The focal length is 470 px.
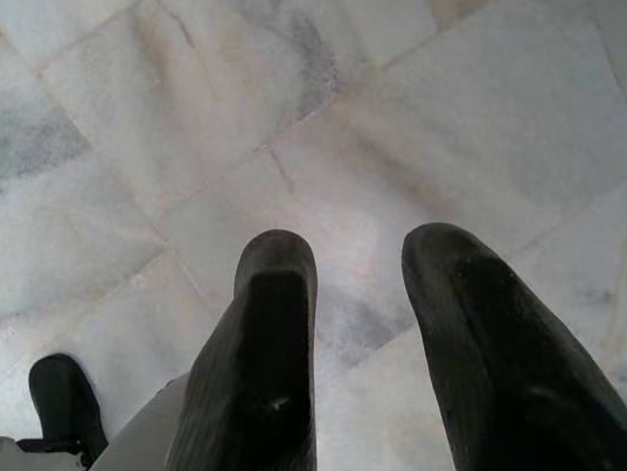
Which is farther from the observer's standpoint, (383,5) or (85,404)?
(383,5)

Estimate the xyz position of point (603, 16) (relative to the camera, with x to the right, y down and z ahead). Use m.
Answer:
(0.441, -0.333, 0.725)

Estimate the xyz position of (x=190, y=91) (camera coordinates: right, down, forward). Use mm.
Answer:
(-175, -204, 665)

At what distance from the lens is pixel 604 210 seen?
2.310 ft

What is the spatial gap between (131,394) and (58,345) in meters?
0.12

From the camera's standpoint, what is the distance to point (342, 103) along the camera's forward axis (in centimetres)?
67.9

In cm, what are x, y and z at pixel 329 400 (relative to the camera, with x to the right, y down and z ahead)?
(2.2, 22.8, 65.3)

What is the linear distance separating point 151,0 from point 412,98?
0.40 metres

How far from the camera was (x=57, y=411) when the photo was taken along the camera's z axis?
0.59m

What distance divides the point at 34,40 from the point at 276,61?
1.129ft

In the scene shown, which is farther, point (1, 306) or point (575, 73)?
point (575, 73)

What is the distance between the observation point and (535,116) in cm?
70.4

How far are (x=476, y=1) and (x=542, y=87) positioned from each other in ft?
0.53

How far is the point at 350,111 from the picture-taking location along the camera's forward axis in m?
0.68

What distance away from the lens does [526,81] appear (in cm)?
70.6

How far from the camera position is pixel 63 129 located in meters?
0.65

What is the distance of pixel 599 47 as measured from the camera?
2.365ft

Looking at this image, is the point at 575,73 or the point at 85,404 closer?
the point at 85,404

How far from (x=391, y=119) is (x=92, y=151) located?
426 millimetres

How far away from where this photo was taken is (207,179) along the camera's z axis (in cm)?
65.8

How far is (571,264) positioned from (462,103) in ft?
0.93
